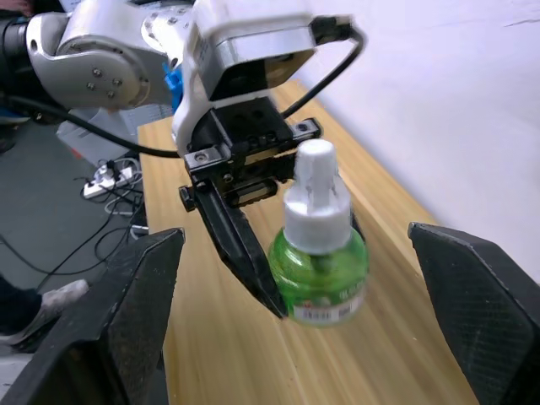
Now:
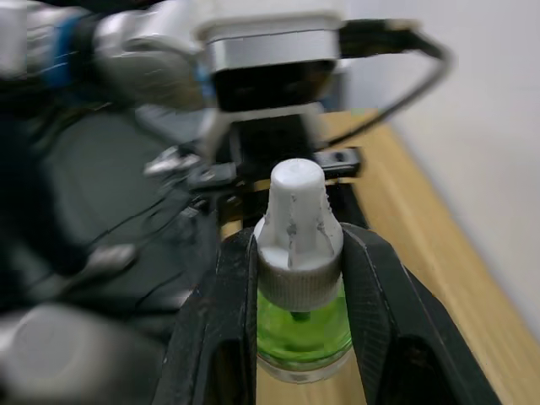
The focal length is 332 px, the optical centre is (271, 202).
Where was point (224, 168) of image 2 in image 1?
moved
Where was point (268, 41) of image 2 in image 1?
moved
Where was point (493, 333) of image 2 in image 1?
hidden
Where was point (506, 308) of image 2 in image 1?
hidden
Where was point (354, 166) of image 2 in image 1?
moved
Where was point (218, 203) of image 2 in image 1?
moved
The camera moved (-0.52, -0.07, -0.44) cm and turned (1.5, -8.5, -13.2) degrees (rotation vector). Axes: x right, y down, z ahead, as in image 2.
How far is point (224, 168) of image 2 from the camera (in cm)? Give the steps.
Match in image 1: it moved, so can't triangulate
Depth by eye ≈ 15.9 cm
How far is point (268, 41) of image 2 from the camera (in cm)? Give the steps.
Match in image 1: it moved, so can't triangulate
Depth by eye ≈ 10.4 cm
